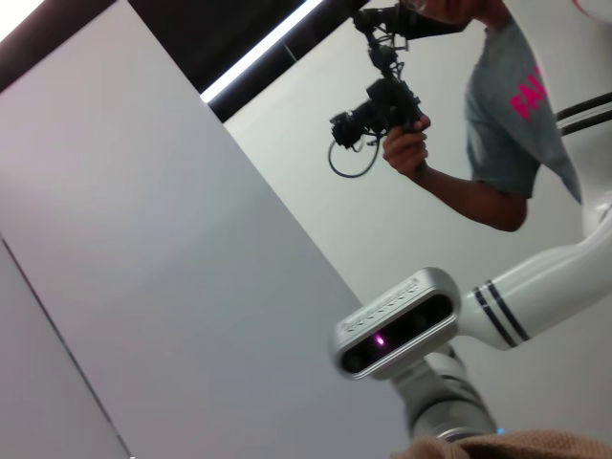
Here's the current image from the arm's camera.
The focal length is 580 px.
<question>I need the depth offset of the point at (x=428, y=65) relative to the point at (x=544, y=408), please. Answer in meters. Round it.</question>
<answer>0.5</answer>
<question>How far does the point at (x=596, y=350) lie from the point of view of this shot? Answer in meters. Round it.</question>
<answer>2.2</answer>
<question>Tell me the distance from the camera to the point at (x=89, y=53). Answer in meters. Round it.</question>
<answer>1.0</answer>
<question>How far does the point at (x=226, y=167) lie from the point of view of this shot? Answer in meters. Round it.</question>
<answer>0.9</answer>
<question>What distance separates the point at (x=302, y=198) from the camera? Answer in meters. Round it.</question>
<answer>2.6</answer>
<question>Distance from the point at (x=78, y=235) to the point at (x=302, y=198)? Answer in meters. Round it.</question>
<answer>1.7</answer>
